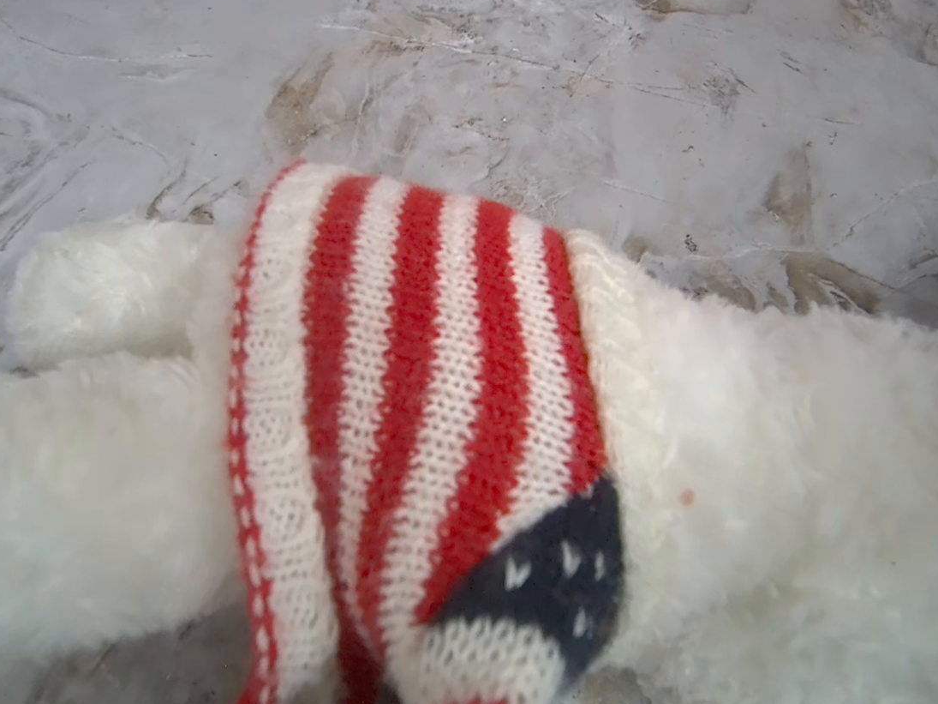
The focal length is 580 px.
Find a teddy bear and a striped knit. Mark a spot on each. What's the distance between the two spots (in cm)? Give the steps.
Teddy bear: pixel (379, 419), depth ≈ 9.5 cm
Striped knit: pixel (425, 491), depth ≈ 8.8 cm
Offset in the image plane ≈ 1.2 cm
Depth offset = 9.5 - 8.8 = 0.7 cm
Distance = sqrt(offset in the image plane^2 + depth offset^2) = sqrt(1.2^2 + 0.7^2) = 1.4 cm
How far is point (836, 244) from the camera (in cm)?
28.3
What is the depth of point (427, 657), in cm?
7.4
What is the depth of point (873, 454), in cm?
11.4
